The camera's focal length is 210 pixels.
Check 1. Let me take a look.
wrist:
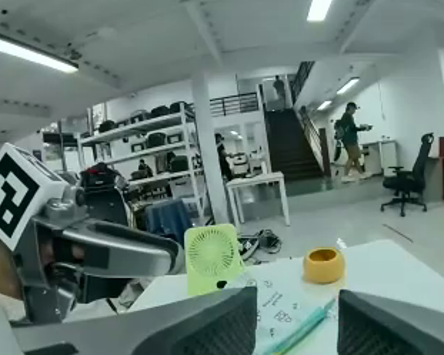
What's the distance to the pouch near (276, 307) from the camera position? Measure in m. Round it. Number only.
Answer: 0.4
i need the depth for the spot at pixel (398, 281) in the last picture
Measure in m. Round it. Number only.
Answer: 0.3
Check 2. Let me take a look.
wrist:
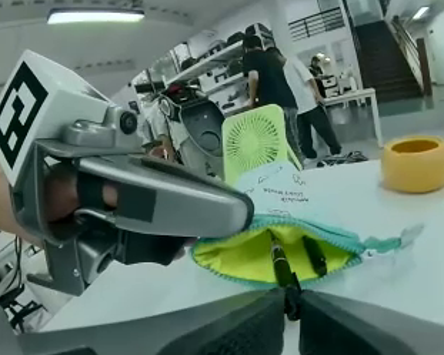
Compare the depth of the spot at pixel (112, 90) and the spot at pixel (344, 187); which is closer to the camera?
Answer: spot at pixel (344, 187)
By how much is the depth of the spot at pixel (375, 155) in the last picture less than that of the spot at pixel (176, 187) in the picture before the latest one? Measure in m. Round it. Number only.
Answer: 1.4
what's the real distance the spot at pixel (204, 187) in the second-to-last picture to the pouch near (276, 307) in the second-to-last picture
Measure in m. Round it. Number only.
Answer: 3.5
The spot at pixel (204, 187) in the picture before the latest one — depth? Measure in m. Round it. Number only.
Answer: 3.9
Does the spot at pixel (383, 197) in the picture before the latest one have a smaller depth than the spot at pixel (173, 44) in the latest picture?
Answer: Yes
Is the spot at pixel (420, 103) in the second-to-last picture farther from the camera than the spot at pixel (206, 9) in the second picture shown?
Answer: No
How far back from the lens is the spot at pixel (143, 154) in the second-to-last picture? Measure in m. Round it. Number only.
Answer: 3.6
